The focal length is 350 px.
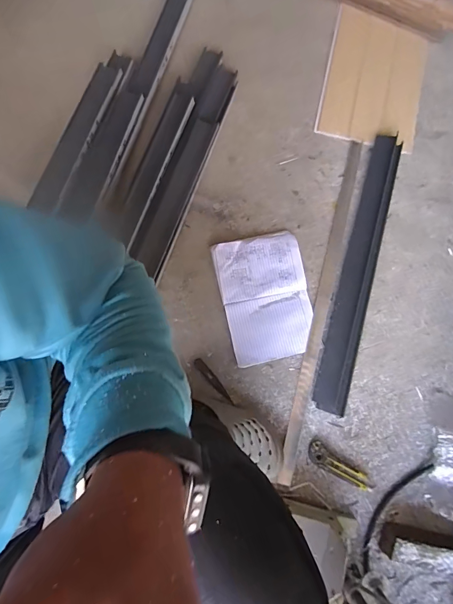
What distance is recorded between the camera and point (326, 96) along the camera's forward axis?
90.3cm

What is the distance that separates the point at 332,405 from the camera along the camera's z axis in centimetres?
77.7

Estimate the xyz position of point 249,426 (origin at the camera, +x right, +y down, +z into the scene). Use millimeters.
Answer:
(46, 248, 745)

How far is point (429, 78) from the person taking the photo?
906 mm

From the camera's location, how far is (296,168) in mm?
887

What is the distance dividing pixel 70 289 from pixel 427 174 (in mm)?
962

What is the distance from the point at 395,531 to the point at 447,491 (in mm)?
146

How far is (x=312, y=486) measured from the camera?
796 mm

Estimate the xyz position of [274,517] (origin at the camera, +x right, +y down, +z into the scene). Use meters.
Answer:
(0.050, 0.227, 0.399)

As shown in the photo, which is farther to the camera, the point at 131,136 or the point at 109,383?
the point at 131,136

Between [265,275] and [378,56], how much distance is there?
69.0 cm

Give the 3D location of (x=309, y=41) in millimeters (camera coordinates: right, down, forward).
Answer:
(231, -722, 922)

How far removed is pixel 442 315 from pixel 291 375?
0.390m

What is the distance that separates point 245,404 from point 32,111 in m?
0.937

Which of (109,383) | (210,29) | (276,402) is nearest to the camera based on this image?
(109,383)

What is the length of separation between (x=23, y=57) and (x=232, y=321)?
89.3 cm

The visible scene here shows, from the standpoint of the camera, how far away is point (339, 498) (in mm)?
789

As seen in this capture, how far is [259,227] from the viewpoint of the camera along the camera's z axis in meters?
0.855

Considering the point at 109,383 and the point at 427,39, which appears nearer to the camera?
the point at 109,383

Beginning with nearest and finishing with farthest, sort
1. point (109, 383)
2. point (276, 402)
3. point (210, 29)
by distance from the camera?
point (109, 383), point (276, 402), point (210, 29)

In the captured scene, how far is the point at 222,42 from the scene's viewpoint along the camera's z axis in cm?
89.2

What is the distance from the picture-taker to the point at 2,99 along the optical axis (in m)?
0.879

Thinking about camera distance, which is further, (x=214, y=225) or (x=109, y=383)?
(x=214, y=225)
